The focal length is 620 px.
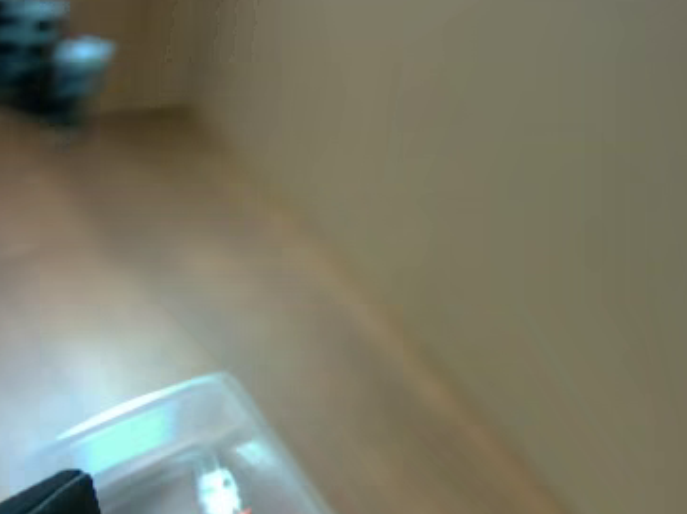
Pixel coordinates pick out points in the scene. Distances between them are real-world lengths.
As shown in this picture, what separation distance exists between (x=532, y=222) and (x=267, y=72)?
1.584 ft

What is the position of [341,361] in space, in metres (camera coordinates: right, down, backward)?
(-0.001, 0.133, -0.773)

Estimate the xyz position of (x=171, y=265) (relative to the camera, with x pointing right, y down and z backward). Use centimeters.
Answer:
(-21.9, 1.2, -81.0)

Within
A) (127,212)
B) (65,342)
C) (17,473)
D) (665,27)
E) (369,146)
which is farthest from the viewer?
(127,212)

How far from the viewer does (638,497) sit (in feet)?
2.05

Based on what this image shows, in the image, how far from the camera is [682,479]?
0.58 metres

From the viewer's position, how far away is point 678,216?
0.52 m

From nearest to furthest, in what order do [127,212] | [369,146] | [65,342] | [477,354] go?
[65,342] → [477,354] → [369,146] → [127,212]

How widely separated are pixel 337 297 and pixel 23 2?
1.768 feet

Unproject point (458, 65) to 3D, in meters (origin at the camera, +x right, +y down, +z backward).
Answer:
(0.126, -0.208, -0.663)

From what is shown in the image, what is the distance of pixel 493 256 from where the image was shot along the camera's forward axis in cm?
69.5

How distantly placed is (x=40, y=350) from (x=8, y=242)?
0.17 meters

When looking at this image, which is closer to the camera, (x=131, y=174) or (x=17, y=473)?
(x=17, y=473)

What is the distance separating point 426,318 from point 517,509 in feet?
0.85

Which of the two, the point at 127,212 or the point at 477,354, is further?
the point at 127,212

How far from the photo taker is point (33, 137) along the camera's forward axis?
913 millimetres

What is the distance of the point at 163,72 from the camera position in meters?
1.03

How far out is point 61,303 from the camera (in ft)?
2.38

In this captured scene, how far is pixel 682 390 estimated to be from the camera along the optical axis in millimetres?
556

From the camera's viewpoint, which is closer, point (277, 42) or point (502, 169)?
point (502, 169)

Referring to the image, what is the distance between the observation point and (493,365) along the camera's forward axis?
0.74 m

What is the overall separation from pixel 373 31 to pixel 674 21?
14.10 inches

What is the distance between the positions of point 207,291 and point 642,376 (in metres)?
0.52
